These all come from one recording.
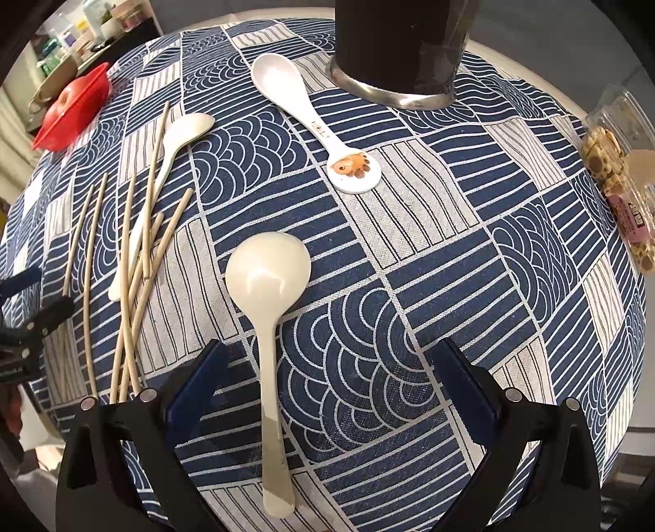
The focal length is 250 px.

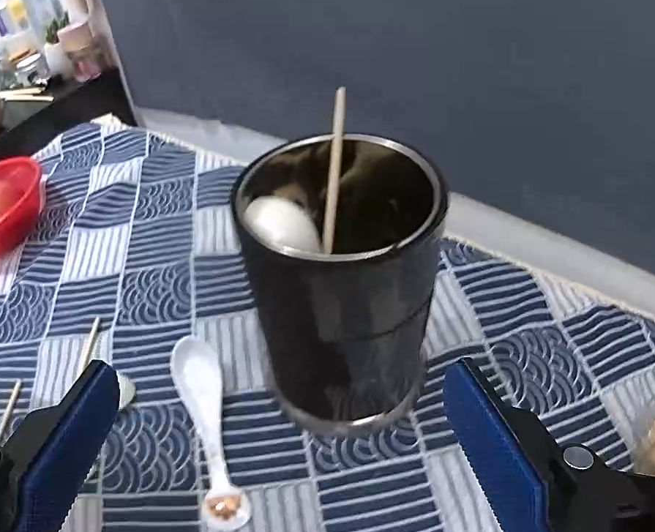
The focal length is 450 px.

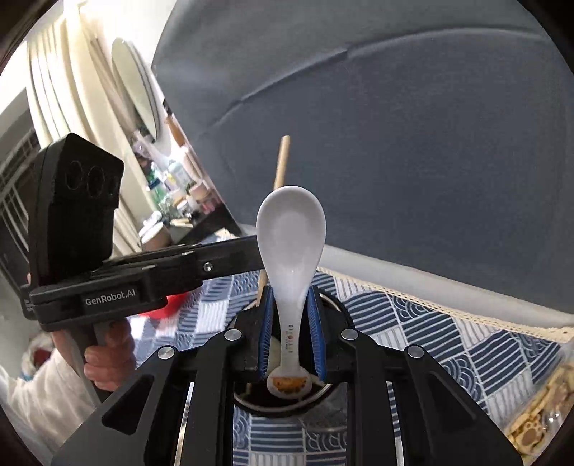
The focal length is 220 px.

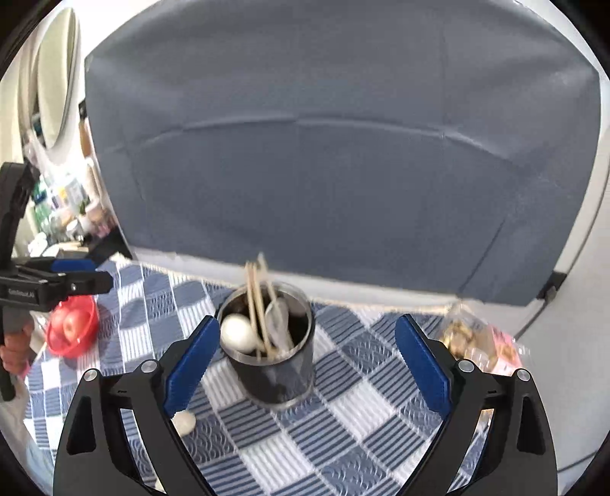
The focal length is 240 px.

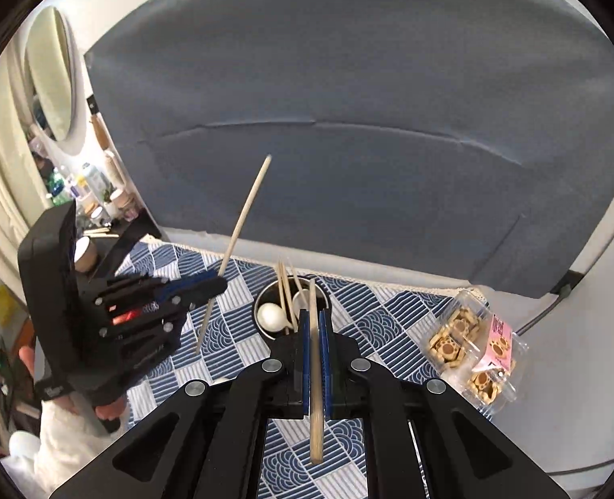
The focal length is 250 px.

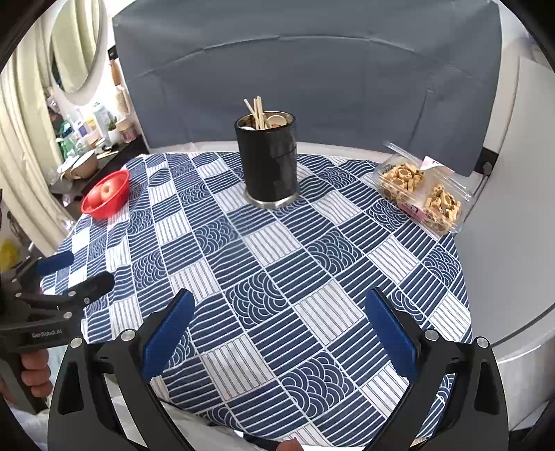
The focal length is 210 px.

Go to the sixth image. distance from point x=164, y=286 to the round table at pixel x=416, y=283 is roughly 416 mm
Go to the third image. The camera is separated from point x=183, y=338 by 397 mm.
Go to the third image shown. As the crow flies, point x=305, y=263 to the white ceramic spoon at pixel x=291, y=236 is 17 mm.
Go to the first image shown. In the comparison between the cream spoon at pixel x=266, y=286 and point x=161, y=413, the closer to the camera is point x=161, y=413.
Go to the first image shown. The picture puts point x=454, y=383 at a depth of 85 mm.
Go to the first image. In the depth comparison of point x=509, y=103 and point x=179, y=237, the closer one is point x=179, y=237.
